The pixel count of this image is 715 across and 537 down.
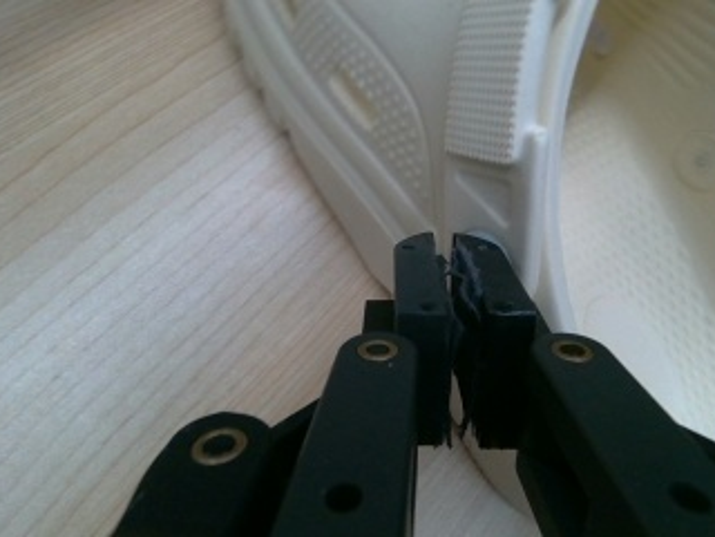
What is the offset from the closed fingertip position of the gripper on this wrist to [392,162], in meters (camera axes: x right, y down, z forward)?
(-0.010, -0.028, 0.010)

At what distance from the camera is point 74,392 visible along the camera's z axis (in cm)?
12.9

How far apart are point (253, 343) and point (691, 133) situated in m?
0.149

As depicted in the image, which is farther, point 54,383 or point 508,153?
point 54,383

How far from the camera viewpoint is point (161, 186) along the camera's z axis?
0.481ft

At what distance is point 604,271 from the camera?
16.7 centimetres

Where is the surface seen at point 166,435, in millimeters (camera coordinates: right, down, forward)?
(-50, 44, 131)

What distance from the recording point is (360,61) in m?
0.114

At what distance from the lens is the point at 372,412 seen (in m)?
0.062

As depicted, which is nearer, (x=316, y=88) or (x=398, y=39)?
(x=398, y=39)

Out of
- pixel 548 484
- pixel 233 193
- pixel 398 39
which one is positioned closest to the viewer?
pixel 548 484

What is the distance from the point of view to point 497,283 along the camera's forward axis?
84mm

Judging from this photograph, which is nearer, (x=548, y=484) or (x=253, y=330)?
(x=548, y=484)

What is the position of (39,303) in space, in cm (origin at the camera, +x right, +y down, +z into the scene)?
(-8.3, 0.9, 13.3)

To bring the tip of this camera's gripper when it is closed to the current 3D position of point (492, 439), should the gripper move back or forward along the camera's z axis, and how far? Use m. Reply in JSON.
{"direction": "back", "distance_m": 0.027}

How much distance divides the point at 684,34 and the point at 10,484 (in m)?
0.207

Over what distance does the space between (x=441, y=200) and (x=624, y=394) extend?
63mm

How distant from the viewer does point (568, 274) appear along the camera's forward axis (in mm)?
167

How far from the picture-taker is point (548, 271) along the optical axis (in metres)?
0.094

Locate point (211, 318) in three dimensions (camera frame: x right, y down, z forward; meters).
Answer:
(-0.041, 0.014, 0.140)

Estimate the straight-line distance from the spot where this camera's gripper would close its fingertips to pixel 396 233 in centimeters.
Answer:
2.6

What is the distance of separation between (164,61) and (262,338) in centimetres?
9.3

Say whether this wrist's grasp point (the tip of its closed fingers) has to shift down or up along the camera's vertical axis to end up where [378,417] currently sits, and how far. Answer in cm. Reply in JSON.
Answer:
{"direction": "down", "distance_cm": 1.7}

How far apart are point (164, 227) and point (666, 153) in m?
0.164

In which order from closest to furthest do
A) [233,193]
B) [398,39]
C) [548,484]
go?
[548,484]
[398,39]
[233,193]

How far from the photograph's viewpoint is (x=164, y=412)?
0.432 ft

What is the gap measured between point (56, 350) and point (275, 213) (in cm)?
6.8
